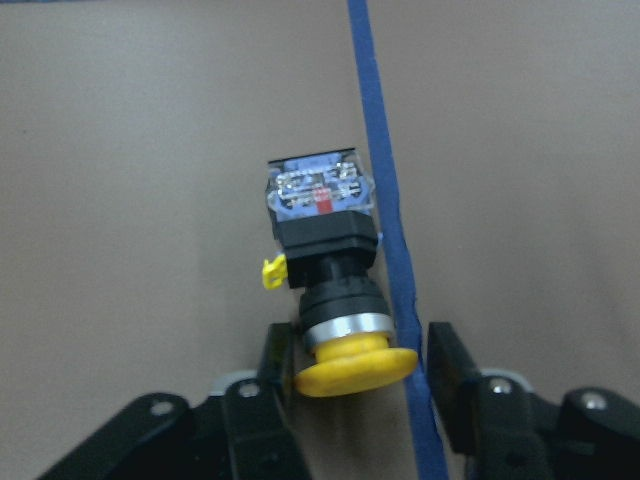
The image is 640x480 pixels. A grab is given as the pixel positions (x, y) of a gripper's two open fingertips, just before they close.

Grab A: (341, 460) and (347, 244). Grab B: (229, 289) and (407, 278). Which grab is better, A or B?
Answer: B

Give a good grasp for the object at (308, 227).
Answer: [[235, 295], [401, 274]]

